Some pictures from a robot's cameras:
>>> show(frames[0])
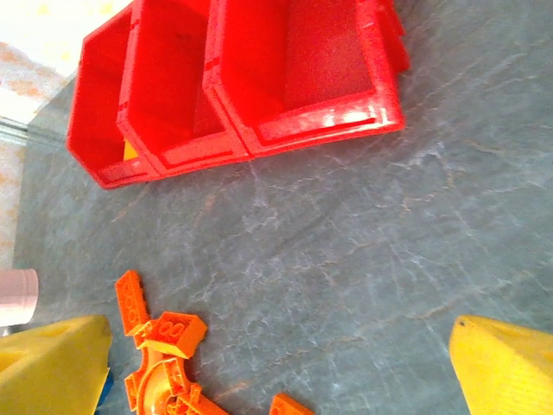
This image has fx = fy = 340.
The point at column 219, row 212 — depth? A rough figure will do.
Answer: 330 millimetres
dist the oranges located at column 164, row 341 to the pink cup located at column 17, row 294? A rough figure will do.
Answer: 384 millimetres
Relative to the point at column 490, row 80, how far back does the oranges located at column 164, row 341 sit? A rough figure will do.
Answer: 84 millimetres
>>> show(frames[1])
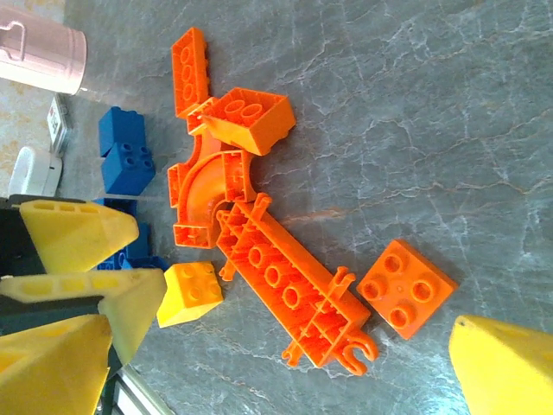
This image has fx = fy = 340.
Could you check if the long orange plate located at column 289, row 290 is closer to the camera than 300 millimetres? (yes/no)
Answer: Yes
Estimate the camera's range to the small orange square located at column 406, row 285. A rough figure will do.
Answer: 145 millimetres
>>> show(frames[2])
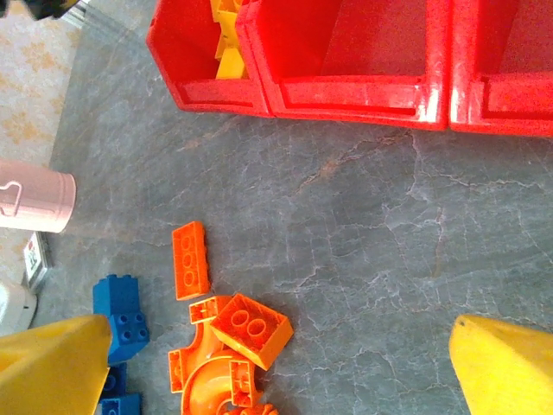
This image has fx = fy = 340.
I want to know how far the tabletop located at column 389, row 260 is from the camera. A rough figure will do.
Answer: 208 millimetres
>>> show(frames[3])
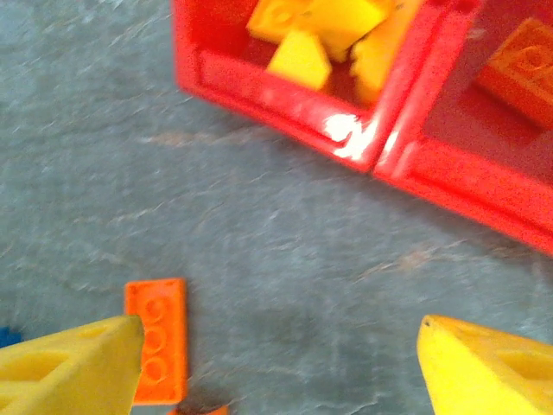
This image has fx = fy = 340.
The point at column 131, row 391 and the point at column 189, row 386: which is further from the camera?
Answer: The point at column 189, row 386
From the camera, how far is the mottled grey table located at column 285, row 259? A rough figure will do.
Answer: 194 millimetres
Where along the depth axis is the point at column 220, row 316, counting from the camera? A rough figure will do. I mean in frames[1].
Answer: 241 millimetres
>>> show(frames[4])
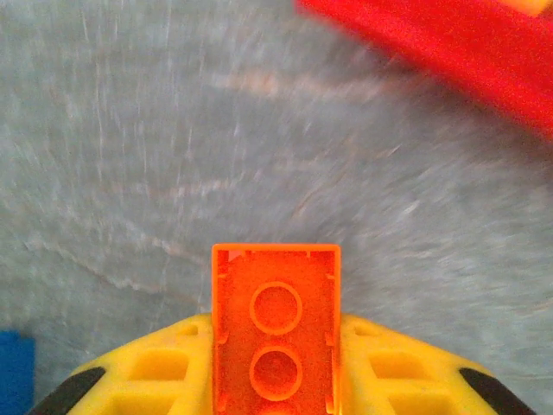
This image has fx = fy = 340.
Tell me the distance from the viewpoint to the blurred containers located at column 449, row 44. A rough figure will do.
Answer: 110 millimetres
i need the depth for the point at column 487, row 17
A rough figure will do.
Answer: 102 millimetres
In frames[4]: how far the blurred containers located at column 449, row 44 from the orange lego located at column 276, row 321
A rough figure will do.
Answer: 103 millimetres
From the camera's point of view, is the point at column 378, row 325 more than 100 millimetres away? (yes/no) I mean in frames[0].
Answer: Yes
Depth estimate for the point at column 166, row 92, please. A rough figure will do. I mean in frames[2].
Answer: 397 millimetres
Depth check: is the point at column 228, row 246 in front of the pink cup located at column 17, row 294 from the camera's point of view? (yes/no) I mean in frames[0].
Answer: Yes
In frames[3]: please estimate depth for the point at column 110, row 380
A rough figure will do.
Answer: 77 millimetres
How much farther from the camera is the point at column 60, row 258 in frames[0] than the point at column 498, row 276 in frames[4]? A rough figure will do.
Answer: 390 millimetres
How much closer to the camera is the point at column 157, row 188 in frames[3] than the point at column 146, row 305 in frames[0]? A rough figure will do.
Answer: 157 millimetres
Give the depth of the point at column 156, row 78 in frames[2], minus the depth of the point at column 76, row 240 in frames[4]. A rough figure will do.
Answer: 261 millimetres
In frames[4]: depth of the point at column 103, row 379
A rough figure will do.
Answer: 60 millimetres
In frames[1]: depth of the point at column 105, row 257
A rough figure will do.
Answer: 219 millimetres
